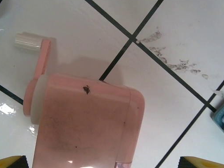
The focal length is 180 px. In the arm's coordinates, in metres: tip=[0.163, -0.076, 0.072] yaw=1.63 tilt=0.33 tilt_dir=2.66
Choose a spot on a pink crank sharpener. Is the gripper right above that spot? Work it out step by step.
Pink crank sharpener: pixel (84, 140)
Spot straight below the gripper: (101, 160)
Error right in the image ≈ -0.009 m
Error up in the image ≈ 0.012 m
Image right, in the arm's axes = (cos(yaw), sin(yaw)) = (cos(1.63), sin(1.63)) = (-0.059, 0.998)
Image up, in the arm's axes = (-sin(yaw), cos(yaw)) = (-0.998, -0.059)
Move = error right × image right + error up × image up = -0.009 × (-0.059, 0.998) + 0.012 × (-0.998, -0.059) = (-0.011, -0.010) m
Target = tip + move = (0.163, -0.076) + (-0.011, -0.010) = (0.152, -0.086) m
Distance to move = √((-0.011)² + (-0.010)²) = 0.015 m
Lined up (within 0.02 m)? 0.015 < 0.02, so yes
